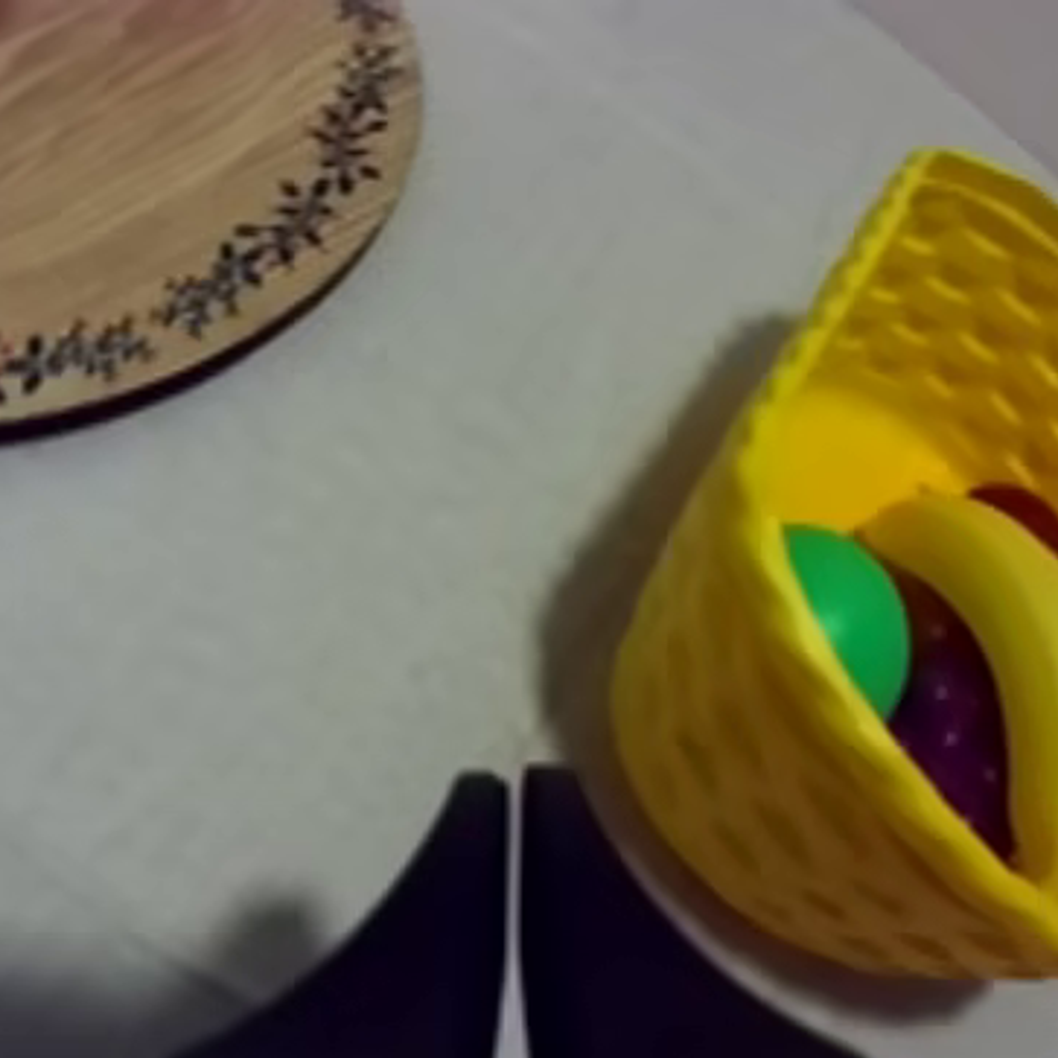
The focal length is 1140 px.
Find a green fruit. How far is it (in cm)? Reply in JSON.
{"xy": [849, 593], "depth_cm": 26.0}
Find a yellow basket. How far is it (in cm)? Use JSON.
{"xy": [986, 362], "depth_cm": 35.8}
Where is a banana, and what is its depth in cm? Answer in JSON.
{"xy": [945, 537], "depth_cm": 29.6}
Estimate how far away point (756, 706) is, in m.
0.213
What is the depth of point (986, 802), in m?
0.275
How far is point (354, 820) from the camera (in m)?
0.255
